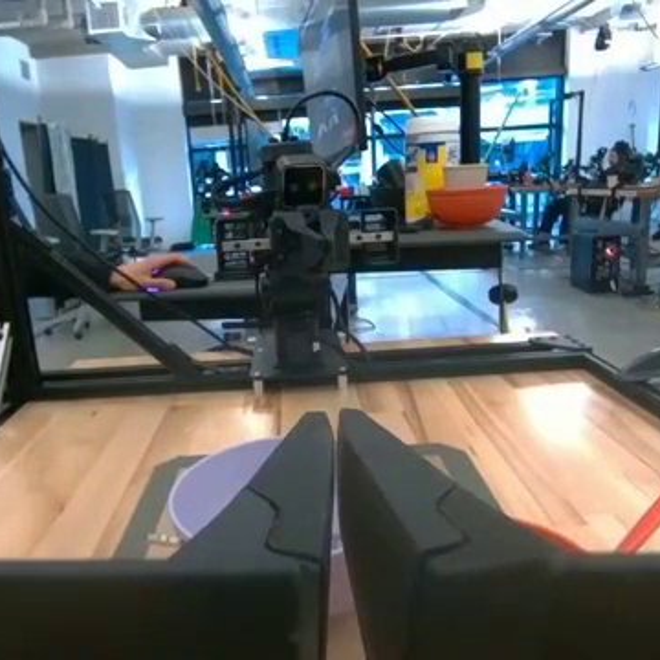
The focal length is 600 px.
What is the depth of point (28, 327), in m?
0.76
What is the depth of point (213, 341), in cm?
105.2
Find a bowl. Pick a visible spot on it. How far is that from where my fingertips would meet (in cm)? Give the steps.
Where the fingertips would meet: at (337, 436), depth ≈ 10.9 cm
Bowl: at (464, 209), depth ≈ 108.3 cm
Ahead = object depth - fingertip depth = 108.3 - 10.9 = 97.4 cm
Right of the fingertips ≈ 32.6 cm
Down from the fingertips ≈ -24.6 cm
Distance = √(ahead² + right² + down²) = √(97.4² + 32.6² + (-24.6)²) = 105.6 cm
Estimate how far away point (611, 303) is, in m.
4.43
